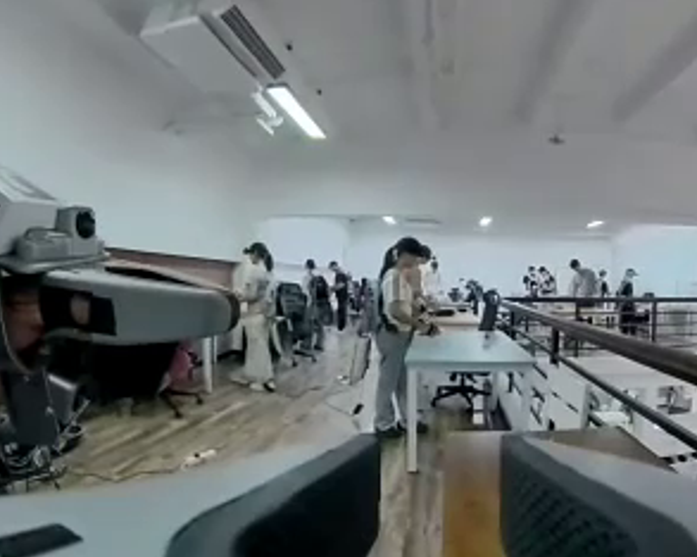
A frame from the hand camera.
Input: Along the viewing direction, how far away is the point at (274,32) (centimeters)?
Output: 310 cm
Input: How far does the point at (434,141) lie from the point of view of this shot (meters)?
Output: 4.94 m
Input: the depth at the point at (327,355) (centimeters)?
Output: 602 cm
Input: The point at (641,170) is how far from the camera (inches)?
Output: 159 in
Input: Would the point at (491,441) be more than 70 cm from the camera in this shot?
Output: yes
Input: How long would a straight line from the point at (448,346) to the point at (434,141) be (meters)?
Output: 3.53 m
